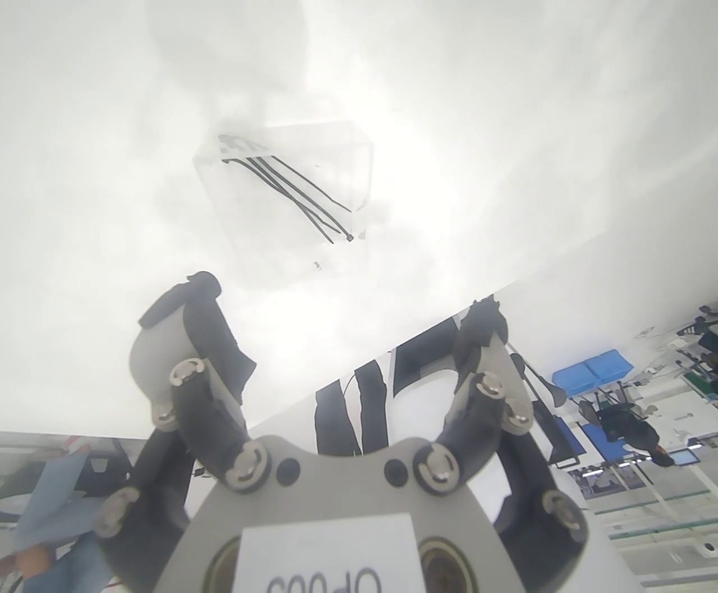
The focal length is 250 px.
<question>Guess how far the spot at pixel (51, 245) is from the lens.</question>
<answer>Estimated at 18.1 centimetres.</answer>
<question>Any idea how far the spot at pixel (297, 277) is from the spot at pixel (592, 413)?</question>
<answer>I get 570.6 centimetres.</answer>
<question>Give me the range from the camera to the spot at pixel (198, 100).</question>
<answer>Approximately 14.2 centimetres.</answer>
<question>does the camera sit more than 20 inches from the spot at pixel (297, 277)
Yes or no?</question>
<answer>no</answer>
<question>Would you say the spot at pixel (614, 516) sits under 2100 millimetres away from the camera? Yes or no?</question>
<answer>no</answer>
